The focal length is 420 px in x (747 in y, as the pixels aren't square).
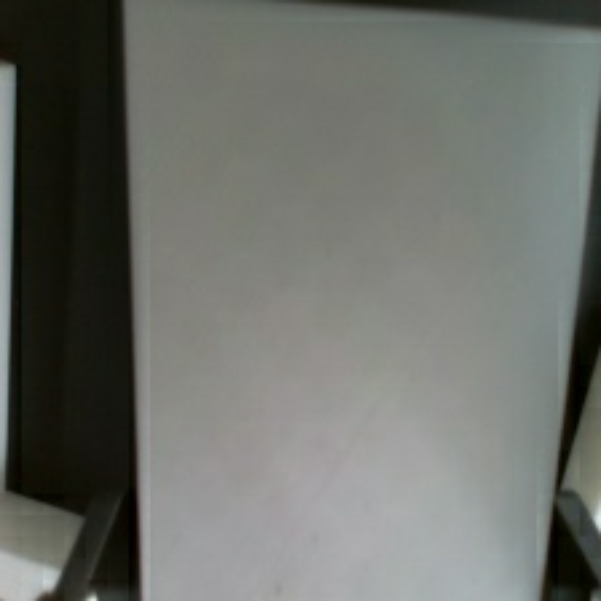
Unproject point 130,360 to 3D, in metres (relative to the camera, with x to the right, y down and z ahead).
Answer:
(-0.106, 0.022, 0.258)

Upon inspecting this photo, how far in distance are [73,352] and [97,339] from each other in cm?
1.6

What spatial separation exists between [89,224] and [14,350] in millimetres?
67

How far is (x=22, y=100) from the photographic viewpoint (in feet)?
0.750

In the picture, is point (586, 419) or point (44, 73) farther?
point (586, 419)

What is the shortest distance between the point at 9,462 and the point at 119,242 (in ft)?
0.367

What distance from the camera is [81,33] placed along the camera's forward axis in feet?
0.738

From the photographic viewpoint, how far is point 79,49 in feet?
0.742

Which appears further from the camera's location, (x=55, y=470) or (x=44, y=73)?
(x=55, y=470)

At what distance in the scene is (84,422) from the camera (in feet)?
0.868

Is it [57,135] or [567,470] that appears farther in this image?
[567,470]

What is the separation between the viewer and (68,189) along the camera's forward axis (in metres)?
0.239

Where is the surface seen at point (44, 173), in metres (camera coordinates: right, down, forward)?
(-0.145, -0.038, 0.237)

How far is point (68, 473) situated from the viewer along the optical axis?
0.270m

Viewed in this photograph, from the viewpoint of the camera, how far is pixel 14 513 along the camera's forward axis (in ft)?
0.863

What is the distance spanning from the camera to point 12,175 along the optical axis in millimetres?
234

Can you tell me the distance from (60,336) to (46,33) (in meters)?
0.097

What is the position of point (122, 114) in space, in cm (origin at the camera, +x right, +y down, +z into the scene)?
(-10.0, -5.6, 23.3)

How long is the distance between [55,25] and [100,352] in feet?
0.345

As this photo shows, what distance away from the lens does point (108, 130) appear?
0.234 m
